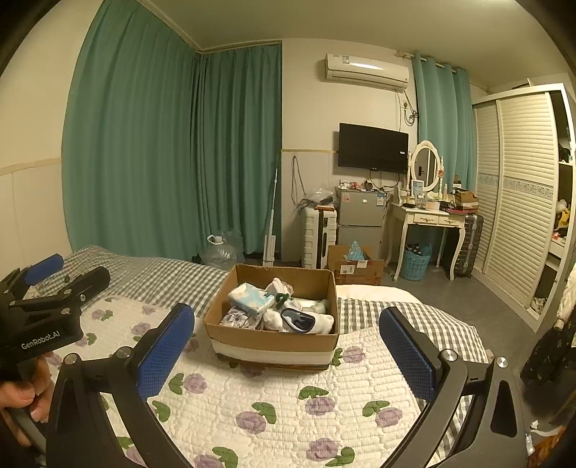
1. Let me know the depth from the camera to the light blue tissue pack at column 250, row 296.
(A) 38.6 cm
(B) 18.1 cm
(A) 38.6 cm
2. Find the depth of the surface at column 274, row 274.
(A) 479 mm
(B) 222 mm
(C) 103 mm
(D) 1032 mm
(A) 479 mm
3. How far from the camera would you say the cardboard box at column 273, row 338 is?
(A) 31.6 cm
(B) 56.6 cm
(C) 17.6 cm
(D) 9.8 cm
(A) 31.6 cm
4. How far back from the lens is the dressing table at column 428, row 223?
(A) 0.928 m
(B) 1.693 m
(B) 1.693 m
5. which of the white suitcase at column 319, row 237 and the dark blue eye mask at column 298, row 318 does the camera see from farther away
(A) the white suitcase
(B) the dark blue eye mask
(A) the white suitcase
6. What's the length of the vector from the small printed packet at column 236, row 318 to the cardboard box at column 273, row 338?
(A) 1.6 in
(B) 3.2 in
(B) 3.2 in
